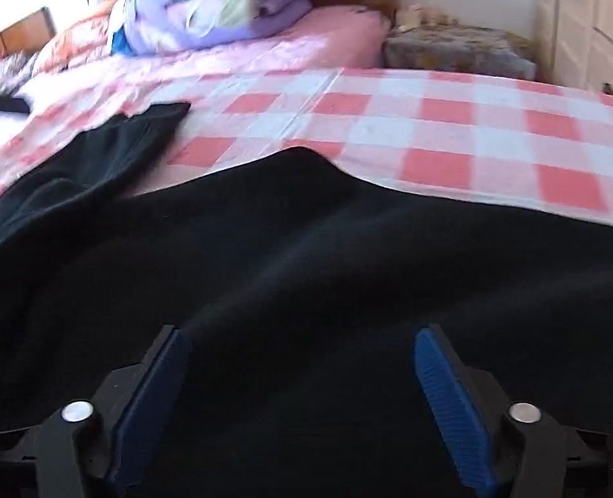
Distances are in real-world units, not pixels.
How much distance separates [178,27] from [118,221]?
3.715 ft

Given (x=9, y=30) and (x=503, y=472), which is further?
(x=9, y=30)

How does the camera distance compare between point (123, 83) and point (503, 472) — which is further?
point (123, 83)

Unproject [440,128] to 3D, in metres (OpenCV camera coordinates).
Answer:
(0.126, -0.112, 0.347)

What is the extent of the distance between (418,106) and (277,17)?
3.273ft

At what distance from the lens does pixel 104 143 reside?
1.351ft

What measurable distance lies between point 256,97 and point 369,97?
0.140 meters

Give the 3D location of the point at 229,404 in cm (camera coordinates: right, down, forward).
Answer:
(-3.6, 7.4, 17.7)

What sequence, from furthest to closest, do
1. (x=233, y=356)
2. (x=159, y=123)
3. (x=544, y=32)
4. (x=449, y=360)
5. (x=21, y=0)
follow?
(x=21, y=0) → (x=544, y=32) → (x=159, y=123) → (x=233, y=356) → (x=449, y=360)

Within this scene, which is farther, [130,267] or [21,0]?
[21,0]

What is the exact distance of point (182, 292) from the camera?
233 mm

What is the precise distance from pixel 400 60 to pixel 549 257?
1324mm

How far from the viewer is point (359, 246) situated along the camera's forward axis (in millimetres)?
220

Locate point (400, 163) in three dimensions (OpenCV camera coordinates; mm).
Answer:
(76, -69, 312)

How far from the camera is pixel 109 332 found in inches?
8.61

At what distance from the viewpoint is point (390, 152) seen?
325mm

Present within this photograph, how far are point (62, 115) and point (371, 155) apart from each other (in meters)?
0.584

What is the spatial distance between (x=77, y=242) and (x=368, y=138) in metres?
0.262

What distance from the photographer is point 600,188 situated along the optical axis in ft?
0.836

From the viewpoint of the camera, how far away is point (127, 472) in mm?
64

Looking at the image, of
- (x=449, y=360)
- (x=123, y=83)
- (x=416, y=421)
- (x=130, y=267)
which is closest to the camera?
(x=449, y=360)

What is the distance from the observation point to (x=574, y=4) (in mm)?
776

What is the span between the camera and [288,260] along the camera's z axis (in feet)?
0.734
